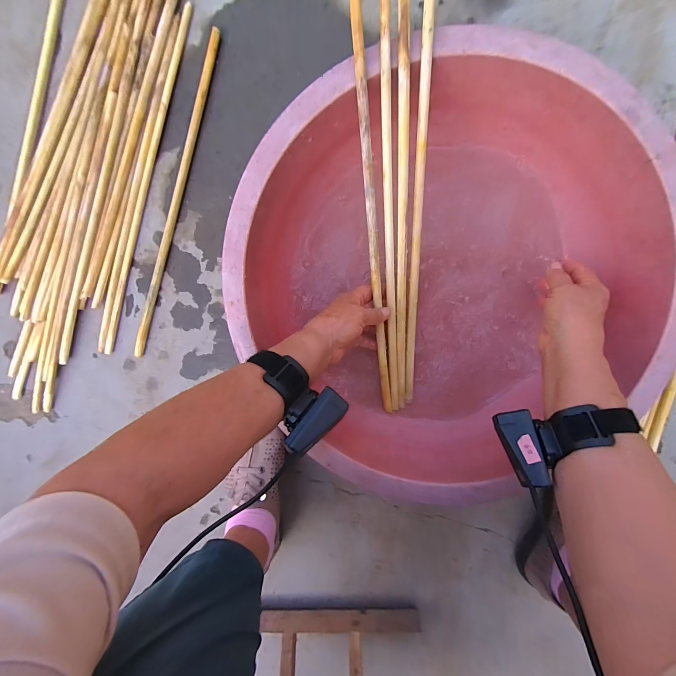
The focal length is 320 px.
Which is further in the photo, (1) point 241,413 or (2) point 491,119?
(2) point 491,119

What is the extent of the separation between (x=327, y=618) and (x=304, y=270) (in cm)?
56.2

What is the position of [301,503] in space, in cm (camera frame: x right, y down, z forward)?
(-6.2, 27.7, 53.5)

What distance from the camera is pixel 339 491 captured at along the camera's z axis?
0.519 metres

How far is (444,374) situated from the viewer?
0.456 metres

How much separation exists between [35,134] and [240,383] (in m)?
0.510

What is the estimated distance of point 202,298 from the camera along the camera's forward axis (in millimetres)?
496

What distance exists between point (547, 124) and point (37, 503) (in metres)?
0.549

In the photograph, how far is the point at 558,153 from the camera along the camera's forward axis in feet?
1.232

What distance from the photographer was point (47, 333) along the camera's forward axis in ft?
1.650

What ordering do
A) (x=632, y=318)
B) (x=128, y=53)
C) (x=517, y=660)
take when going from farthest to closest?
(x=517, y=660) > (x=128, y=53) > (x=632, y=318)

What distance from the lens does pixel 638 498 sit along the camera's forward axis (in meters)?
0.236

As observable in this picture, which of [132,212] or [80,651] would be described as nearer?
[80,651]

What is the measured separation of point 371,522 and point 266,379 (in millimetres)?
383

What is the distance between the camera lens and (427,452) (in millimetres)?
419

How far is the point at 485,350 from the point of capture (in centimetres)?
45.5

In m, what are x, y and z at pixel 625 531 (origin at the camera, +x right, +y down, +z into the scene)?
(0.212, 0.143, 0.235)

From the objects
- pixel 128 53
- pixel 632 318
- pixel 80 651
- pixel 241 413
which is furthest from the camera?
pixel 128 53

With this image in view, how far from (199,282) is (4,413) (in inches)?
16.76

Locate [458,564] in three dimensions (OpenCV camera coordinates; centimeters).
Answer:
(19.6, 36.9, 51.9)

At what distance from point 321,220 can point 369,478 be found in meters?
0.339

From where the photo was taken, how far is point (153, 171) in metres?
0.467

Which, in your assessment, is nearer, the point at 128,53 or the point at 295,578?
the point at 128,53
